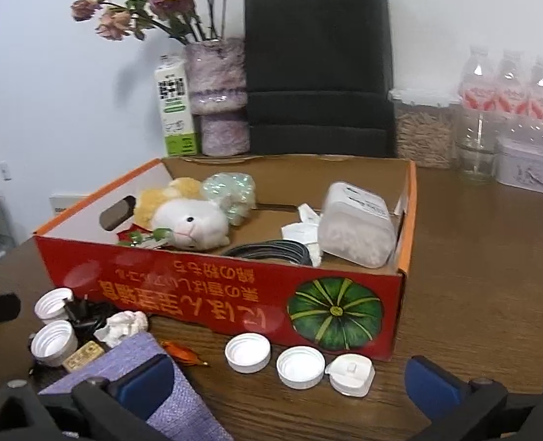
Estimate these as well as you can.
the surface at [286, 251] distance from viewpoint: 0.35 m
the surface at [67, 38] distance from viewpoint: 0.91 m
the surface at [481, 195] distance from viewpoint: 0.45 m
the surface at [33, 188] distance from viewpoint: 1.31 m
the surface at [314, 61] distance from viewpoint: 0.57 m
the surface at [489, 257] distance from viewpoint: 0.32 m
